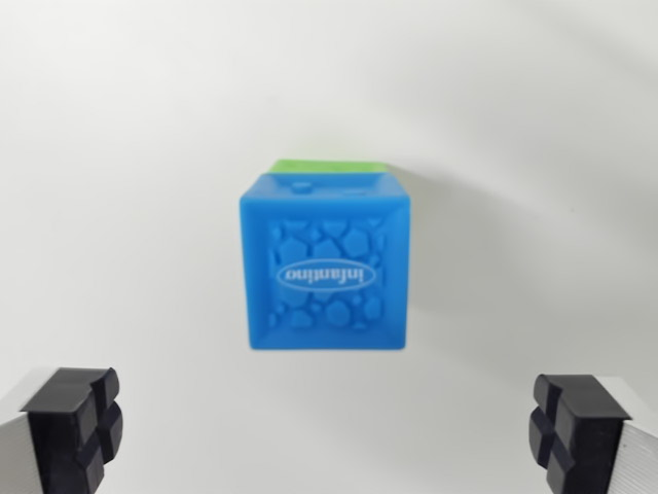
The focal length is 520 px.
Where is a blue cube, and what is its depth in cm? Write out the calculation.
Pixel: (325, 223)
Opposite edges: (244, 255), (408, 255)
Size in pixels = 408 - 244 = 164 px
True size ≈ 5.3 cm
Distance = focal length * true size / size in pixels = 520 * 5.3 / 164 = 16.8 cm
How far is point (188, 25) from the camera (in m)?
0.24
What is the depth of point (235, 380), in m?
0.29
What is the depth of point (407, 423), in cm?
30.3
